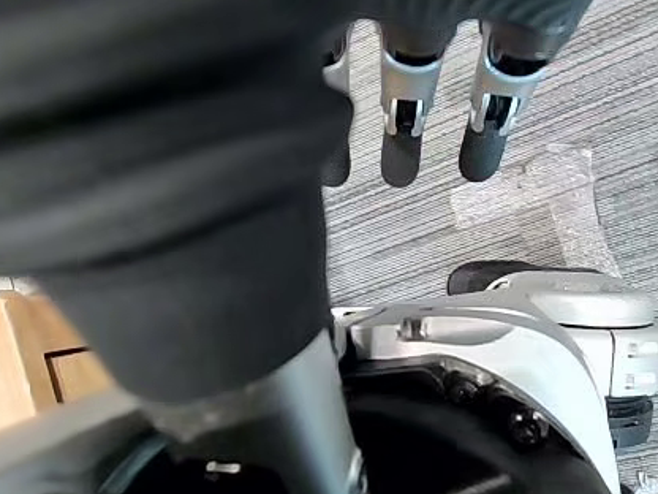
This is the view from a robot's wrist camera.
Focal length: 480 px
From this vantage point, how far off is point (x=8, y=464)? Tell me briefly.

In this image, the depth of point (x=8, y=464) is roughly 0.069 meters.

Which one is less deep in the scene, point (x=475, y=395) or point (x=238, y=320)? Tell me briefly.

Between point (x=238, y=320) and point (x=475, y=395), the nearer to the camera turns out to be point (x=238, y=320).

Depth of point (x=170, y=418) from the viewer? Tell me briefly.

Relative to the camera, point (x=170, y=418) sits at a depth of 0.068 meters.

